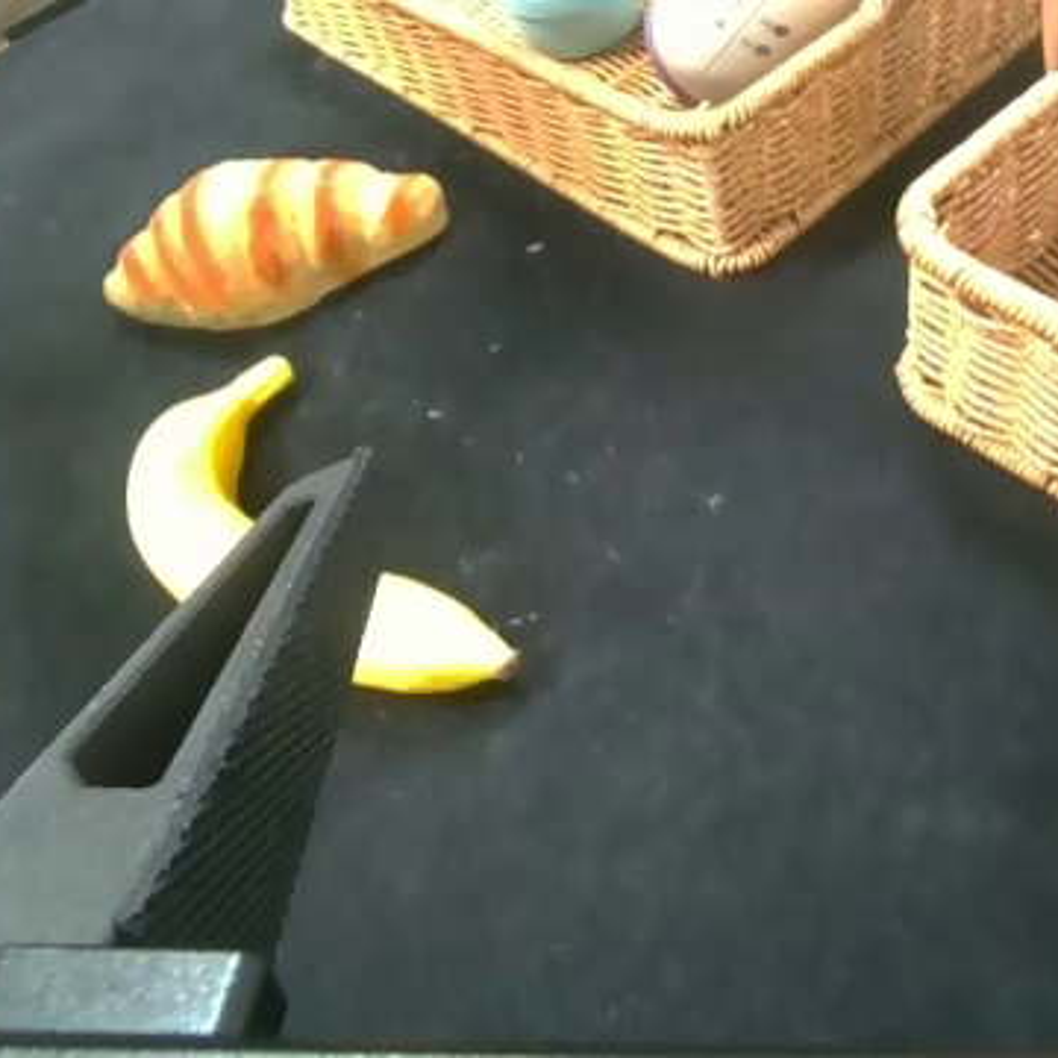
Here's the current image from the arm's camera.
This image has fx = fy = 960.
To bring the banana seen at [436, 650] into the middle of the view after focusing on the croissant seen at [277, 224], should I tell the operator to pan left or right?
right
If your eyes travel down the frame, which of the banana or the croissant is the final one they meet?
the banana
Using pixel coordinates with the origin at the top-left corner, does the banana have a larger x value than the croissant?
yes
